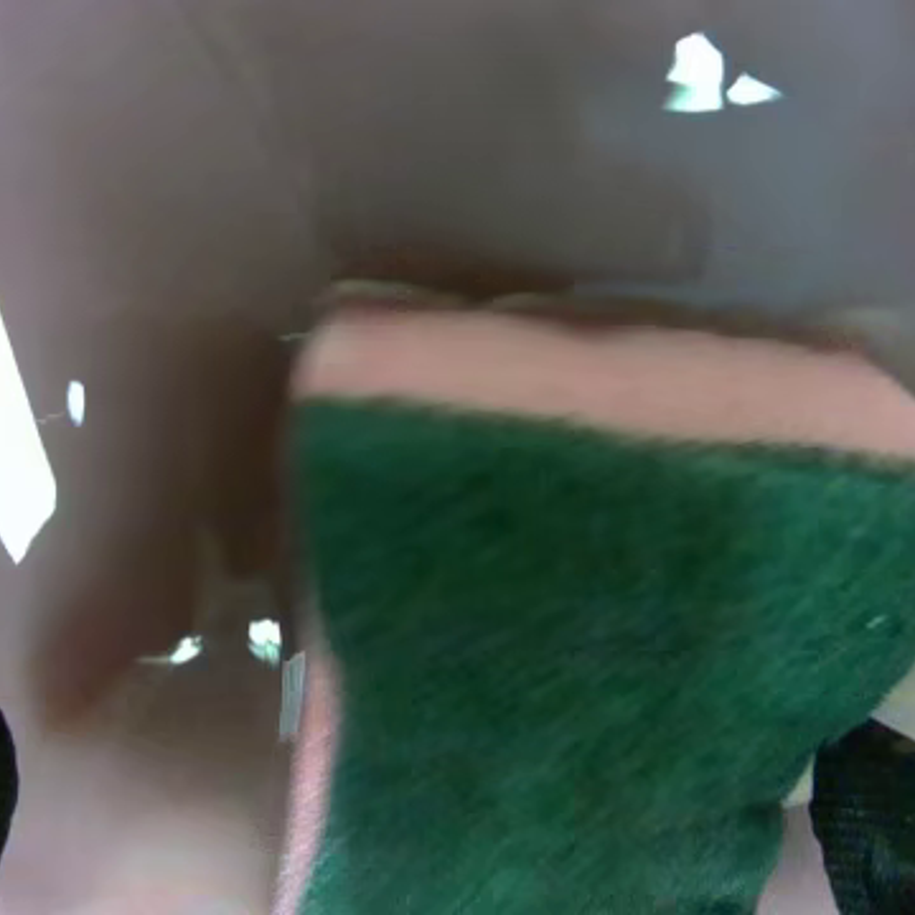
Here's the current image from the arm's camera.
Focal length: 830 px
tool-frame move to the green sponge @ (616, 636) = 1 in right; 1 in up; 1 in back
